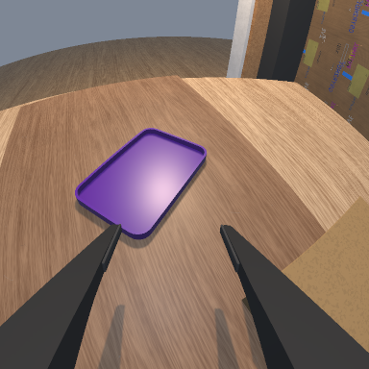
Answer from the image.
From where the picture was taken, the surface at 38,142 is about 27.4cm away.
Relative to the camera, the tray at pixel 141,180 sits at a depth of 23.6cm.
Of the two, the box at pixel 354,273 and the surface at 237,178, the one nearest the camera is the box at pixel 354,273.
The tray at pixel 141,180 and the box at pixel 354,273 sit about 22.1cm from each other.
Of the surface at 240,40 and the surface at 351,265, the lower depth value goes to the surface at 351,265.
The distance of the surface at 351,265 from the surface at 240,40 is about 159.5cm.
